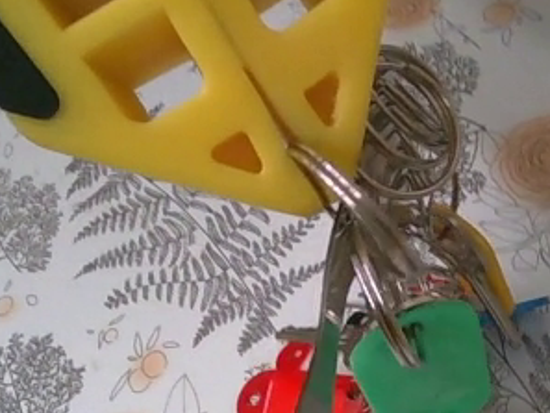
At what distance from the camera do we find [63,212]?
32.6 cm

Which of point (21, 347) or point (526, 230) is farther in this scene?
point (21, 347)

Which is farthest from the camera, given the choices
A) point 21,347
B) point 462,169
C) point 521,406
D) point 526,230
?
point 21,347

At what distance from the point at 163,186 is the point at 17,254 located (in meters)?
0.073

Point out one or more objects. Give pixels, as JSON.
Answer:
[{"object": "keyring", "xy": [406, 123]}, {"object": "green key", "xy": [428, 360]}, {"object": "red key", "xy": [287, 393]}]

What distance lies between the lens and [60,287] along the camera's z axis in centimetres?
30.4

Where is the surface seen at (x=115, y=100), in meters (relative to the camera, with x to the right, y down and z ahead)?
(-0.018, -0.012, 0.084)

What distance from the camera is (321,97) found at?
0.295ft

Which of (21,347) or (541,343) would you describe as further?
(21,347)

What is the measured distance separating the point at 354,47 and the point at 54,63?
0.034 metres

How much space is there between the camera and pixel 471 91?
0.290m

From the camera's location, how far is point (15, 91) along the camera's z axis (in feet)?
0.260

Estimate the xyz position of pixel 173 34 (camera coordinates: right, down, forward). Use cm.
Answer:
(-1.2, -2.0, 8.6)

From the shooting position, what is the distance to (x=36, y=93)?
0.080 m

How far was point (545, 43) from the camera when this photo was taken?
0.291m

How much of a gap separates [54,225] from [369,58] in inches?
10.31

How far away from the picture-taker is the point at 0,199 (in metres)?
0.344

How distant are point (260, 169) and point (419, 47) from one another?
0.239 metres
